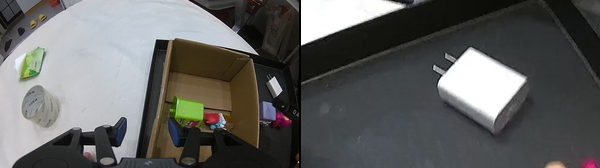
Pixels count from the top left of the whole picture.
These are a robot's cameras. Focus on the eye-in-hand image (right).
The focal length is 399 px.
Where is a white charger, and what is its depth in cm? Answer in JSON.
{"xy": [483, 98], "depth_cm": 23.3}
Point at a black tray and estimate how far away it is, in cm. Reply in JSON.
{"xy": [585, 34], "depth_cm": 24.1}
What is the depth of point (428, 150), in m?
0.24
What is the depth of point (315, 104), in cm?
29.2
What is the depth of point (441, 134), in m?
0.25
